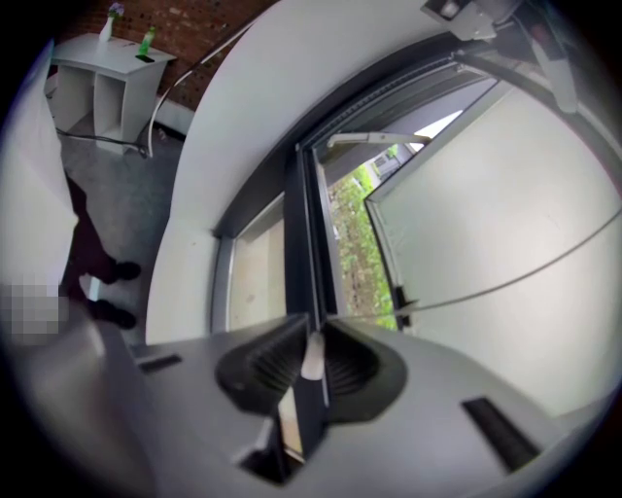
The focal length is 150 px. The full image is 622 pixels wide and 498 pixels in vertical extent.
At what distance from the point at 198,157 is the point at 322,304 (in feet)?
1.828

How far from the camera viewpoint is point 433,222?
34.1cm

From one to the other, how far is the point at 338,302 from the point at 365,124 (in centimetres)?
41.3

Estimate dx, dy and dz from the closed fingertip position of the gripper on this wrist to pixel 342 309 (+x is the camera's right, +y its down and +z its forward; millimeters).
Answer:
(46, 36, 82)

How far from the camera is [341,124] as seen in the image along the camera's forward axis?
0.281 m

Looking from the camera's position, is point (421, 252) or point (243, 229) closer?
point (421, 252)

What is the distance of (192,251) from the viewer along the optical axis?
63.1 centimetres

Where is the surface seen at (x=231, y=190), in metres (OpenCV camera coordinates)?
(-0.327, -0.218, 0.518)

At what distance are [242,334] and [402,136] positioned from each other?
0.514 metres

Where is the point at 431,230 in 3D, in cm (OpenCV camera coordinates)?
(32.9, -4.2, 34.8)

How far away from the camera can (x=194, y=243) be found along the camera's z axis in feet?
2.132

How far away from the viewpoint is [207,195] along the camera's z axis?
51.4 cm

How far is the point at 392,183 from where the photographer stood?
450 millimetres

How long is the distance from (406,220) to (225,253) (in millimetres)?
839

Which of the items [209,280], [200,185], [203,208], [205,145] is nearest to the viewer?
[205,145]

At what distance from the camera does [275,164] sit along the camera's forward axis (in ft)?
1.352

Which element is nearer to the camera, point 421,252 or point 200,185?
point 421,252

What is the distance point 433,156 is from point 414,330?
51.9 centimetres

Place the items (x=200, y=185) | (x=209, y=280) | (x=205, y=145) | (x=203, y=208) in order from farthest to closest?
1. (x=209, y=280)
2. (x=203, y=208)
3. (x=200, y=185)
4. (x=205, y=145)

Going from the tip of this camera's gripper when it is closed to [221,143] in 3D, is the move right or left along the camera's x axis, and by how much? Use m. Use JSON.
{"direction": "left", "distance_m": 0.271}

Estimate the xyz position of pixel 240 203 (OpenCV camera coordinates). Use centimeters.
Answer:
(-30.5, -17.1, 55.8)

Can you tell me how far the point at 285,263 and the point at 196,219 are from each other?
66.6 cm

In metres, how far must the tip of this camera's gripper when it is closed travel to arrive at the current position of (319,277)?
0.098

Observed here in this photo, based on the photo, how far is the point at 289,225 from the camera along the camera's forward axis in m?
0.288

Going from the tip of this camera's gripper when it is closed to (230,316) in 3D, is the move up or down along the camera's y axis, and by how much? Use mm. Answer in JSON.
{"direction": "down", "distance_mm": 302}

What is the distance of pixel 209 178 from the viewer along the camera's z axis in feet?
1.458

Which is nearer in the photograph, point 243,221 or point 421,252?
point 421,252
